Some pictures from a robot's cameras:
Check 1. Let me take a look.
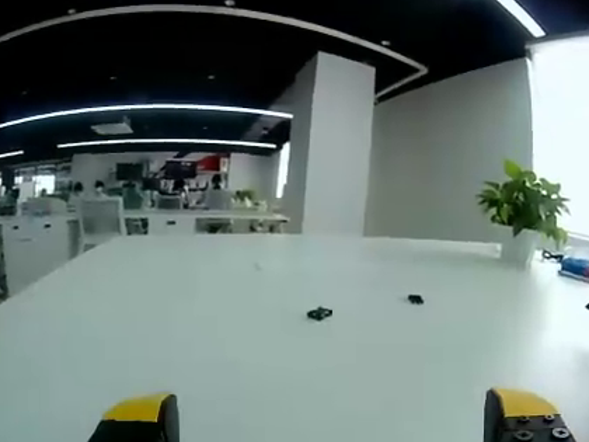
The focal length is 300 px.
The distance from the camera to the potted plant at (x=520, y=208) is 0.8 m.
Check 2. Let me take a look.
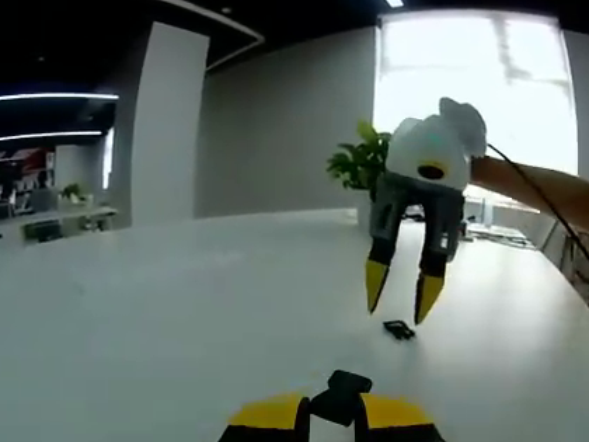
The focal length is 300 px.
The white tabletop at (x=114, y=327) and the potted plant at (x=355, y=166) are 0.9 m apart.
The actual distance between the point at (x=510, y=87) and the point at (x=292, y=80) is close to 2.0 m.
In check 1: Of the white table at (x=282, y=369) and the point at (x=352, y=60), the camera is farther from the point at (x=352, y=60).
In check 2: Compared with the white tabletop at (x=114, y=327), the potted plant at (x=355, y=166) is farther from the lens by 0.8 m.
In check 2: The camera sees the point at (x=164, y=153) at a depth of 2.6 m.
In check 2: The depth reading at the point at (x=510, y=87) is 1.7 m.
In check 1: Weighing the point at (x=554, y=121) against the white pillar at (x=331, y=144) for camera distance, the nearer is the point at (x=554, y=121).
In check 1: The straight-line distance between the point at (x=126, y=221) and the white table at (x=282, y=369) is 2.7 m.
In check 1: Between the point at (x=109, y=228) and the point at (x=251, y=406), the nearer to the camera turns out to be the point at (x=251, y=406).
